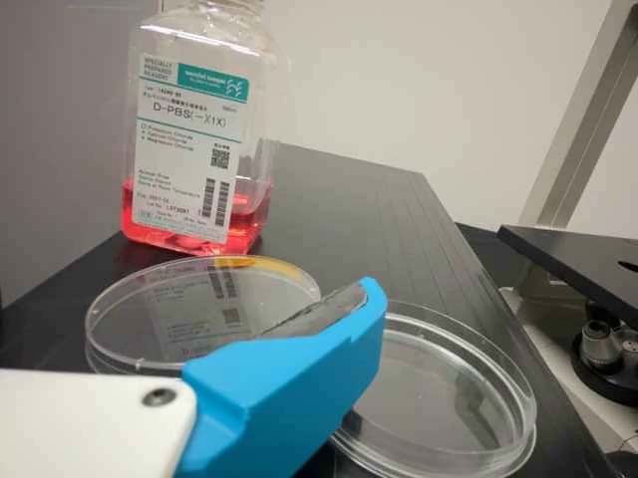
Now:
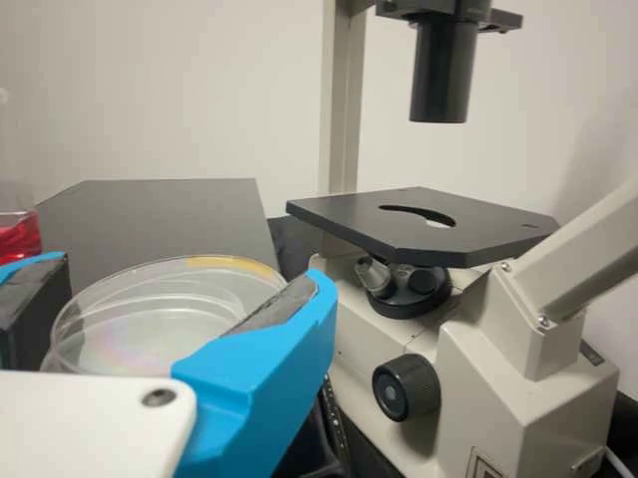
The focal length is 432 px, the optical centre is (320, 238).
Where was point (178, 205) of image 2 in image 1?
[364, 194]
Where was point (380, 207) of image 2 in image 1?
[621, 263]
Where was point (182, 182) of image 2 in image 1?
[355, 164]
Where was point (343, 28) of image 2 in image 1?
[627, 42]
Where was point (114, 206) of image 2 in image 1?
[303, 179]
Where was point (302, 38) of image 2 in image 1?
[496, 31]
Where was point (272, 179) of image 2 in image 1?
[415, 172]
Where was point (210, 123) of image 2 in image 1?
[371, 102]
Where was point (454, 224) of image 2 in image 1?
out of view
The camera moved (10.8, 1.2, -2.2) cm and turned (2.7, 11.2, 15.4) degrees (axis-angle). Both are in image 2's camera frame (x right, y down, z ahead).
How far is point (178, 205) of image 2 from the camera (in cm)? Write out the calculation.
Match in image 1: (364, 194)
Lens distortion: small
Without the rotation = (364, 194) rotated by (-2.7, -11.2, -15.4) degrees = (270, 215)
Parallax in x = 270 − 178 = 92 px
Pixels from centre = 270 − 320 = -50 px
Depth = (focal length × move right − pixels from centre × move ahead) ÷ parallax = (432 × 10.8 − (-50) × (-2.2)) ÷ 92 = (4665.6 − 110) ÷ 92 = 4555.6 ÷ 92 = 49.5 cm
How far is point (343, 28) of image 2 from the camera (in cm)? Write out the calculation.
Match in image 1: (627, 42)
Lens distortion: small
Without the rotation = (627, 42) rotated by (-2.7, -11.2, -15.4) degrees = (459, 28)
Parallax in x = 459 − 343 = 116 px
Pixels from centre = 459 − 320 = 139 px
Depth = (focal length × move right − pixels from centre × move ahead) ÷ parallax = (432 × 10.8 − 139 × (-2.2)) ÷ 116 = (4665.6 − (-305.8)) ÷ 116 = 4971.4 ÷ 116 = 42.9 cm
